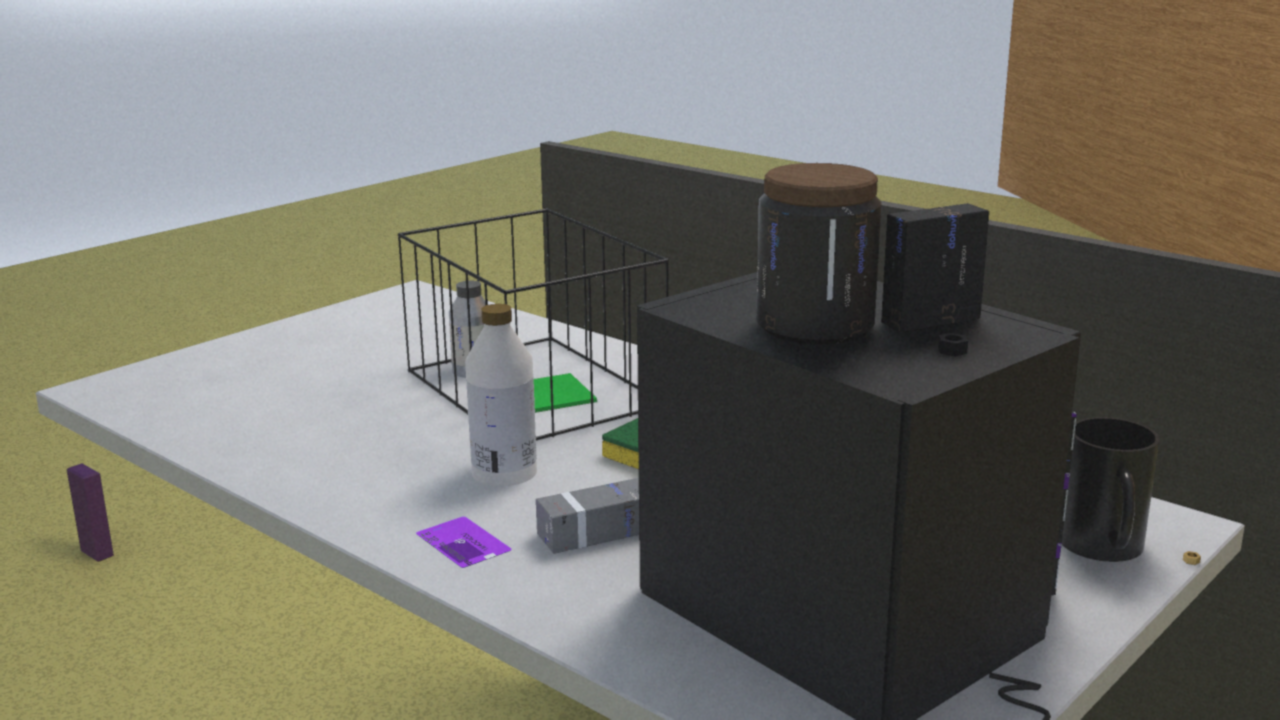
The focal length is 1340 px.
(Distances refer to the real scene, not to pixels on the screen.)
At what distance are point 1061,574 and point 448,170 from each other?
568.9cm

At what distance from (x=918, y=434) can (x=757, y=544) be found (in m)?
0.19

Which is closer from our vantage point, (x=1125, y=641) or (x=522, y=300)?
(x=1125, y=641)

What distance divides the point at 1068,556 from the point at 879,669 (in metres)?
0.34

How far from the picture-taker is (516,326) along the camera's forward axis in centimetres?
172.6

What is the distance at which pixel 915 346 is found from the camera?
38.72 inches

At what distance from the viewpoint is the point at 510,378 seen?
1.32m

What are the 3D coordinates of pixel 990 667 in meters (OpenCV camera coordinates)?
(0.271, 0.238, 1.042)

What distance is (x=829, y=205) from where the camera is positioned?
3.116 feet

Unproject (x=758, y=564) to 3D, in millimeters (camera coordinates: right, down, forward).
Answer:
(91, 157, 1032)

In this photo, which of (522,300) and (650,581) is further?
(522,300)

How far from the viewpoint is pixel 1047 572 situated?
1061mm

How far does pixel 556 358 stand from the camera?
5.580ft

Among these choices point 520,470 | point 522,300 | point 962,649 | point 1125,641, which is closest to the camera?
point 962,649

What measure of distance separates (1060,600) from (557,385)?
66.8 centimetres

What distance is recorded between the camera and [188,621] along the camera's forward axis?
8.987 feet

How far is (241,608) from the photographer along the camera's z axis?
9.136ft
